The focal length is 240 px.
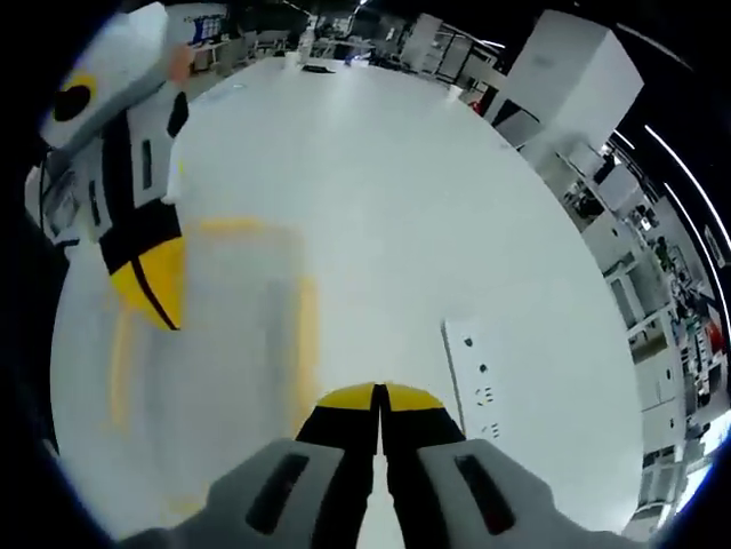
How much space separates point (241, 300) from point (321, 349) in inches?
3.59

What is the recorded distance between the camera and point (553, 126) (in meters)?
1.568

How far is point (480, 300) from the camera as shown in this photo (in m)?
0.286

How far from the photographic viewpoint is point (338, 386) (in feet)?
0.630

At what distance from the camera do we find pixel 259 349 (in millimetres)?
188

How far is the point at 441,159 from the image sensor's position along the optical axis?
1.539 feet

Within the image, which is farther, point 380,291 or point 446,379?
point 380,291

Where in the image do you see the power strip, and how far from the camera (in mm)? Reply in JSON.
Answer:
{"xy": [480, 383], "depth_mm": 224}

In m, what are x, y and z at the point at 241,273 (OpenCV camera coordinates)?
(-0.140, -0.005, 0.218)

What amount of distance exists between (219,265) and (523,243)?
478mm

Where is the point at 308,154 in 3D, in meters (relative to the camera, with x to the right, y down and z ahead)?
(-0.116, -0.205, 0.351)

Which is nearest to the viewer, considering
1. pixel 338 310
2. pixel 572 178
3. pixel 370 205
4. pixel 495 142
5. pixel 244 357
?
pixel 244 357

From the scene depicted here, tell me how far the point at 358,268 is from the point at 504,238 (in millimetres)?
273

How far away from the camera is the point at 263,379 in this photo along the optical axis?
176 millimetres

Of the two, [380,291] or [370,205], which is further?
[370,205]

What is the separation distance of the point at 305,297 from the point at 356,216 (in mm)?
131

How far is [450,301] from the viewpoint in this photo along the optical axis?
0.892ft

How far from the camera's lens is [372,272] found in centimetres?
26.3

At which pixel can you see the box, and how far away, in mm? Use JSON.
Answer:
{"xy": [217, 332], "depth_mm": 182}
